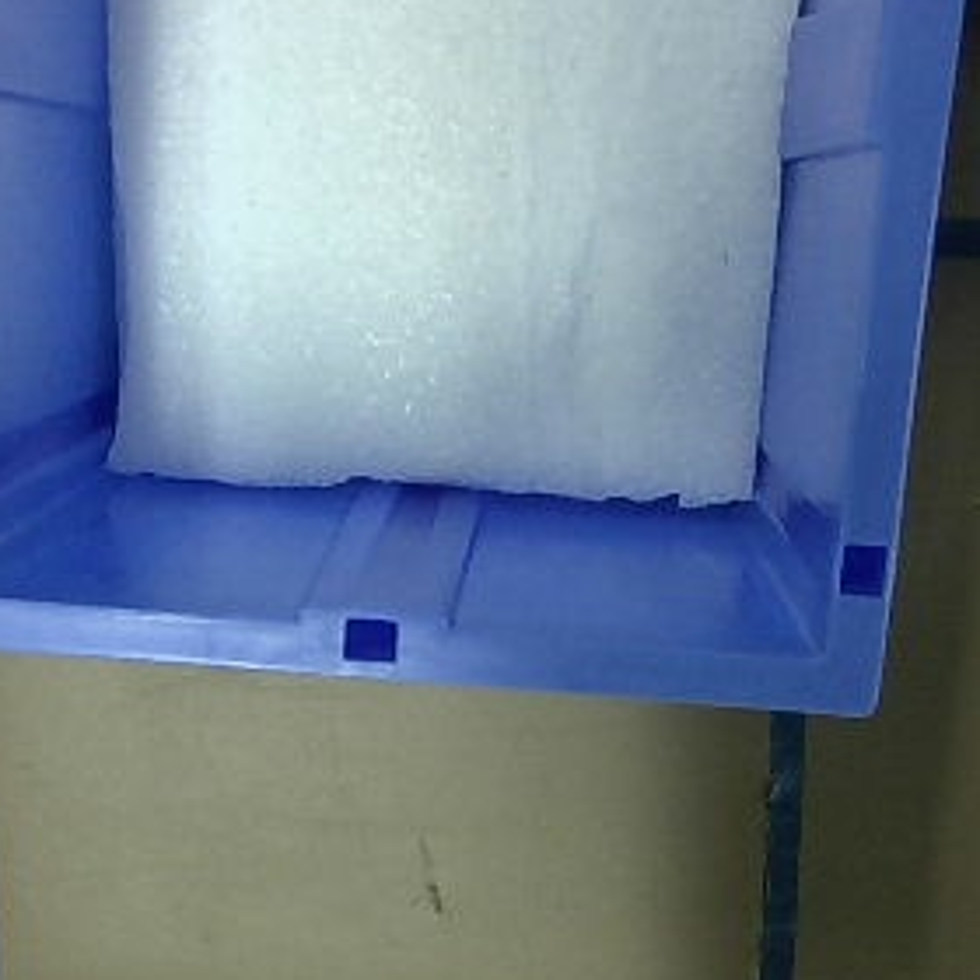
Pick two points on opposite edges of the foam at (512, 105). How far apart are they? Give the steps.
True size ≈ 16.0 cm
Edge pixels: (113, 105), (778, 105)
Size in the image = 778 − 113 = 665 px
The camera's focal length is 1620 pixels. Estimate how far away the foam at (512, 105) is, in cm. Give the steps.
Depth = focal length × true size / size in the image = 1620 × 16.0 / 665 = 39.0 cm
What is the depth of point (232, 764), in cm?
47.1
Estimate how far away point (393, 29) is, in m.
0.386
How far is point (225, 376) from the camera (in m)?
0.406
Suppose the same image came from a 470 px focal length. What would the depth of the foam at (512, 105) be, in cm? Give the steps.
Depth = focal length × true size / size in the image = 470 × 16.0 / 665 = 11.3 cm
